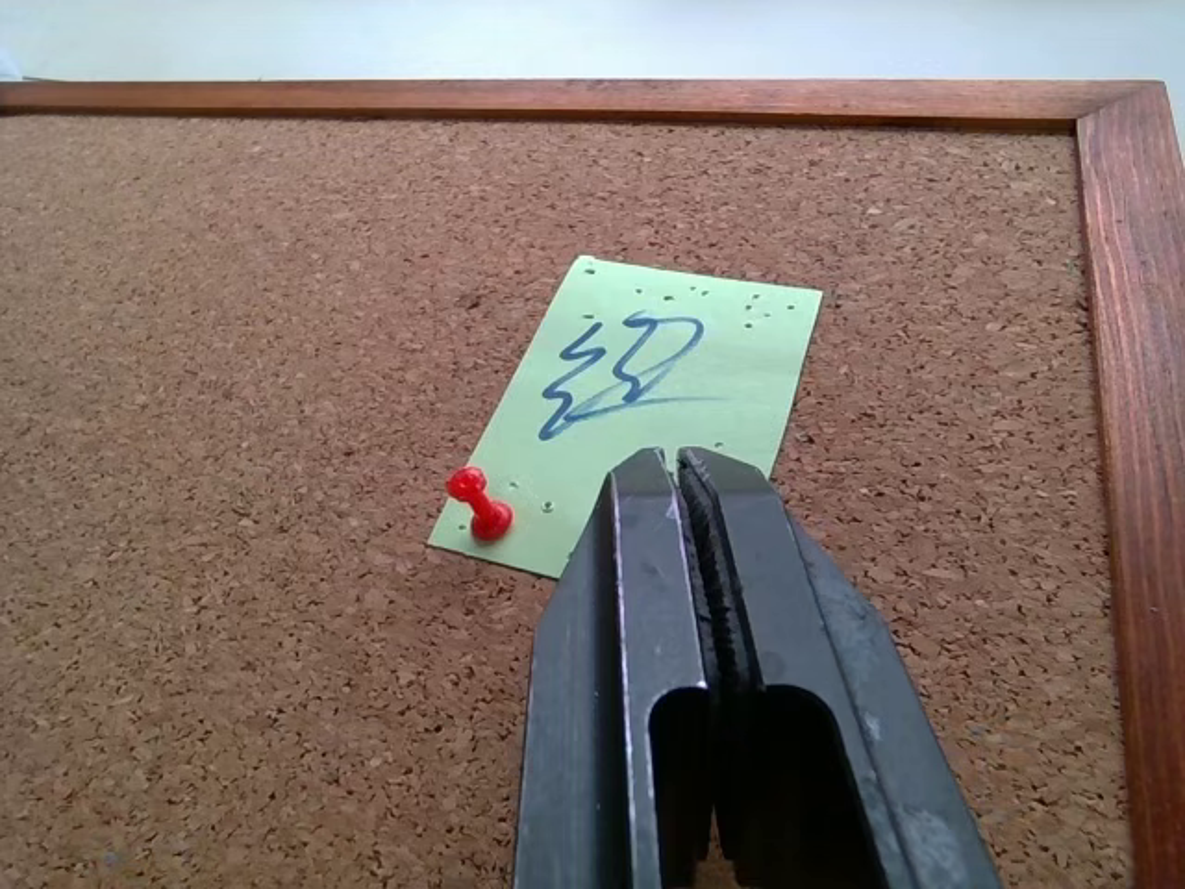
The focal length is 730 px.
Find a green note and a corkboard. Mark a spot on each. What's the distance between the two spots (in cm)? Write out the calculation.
Green note: at (643, 356), depth ≈ 14.4 cm
Corkboard: at (269, 319), depth ≈ 17.0 cm
Gap in the image plane ≈ 8.7 cm
Depth gap = 17.0 − 14.4 = 2.6 cm
Straight-line distance = √(gap in the image plane² + depth gap²) = √(8.7² + 2.6²) = 9.1 cm
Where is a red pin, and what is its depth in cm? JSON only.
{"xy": [467, 486], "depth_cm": 11.5}
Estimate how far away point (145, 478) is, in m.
0.144
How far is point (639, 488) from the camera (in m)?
0.086
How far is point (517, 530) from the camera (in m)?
0.123
